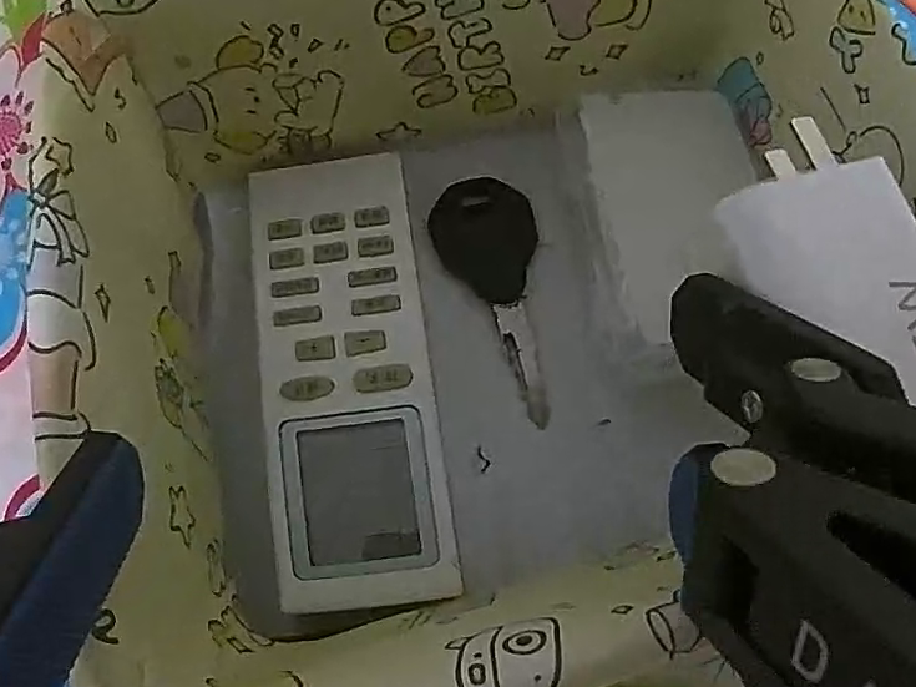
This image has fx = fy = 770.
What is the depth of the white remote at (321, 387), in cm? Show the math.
Physical span ≈ 4.2 cm
Endpoints: (262, 395), (430, 374)
Span in pixels = √((430 − 262)² + (395 − 374)²) = 169 px
Distance = focal length × physical span ÷ span in pixels = 770 × 4.2 ÷ 169 = 19.1 cm
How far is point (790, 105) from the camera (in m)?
0.190
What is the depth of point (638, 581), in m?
0.119
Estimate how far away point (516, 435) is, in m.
0.202
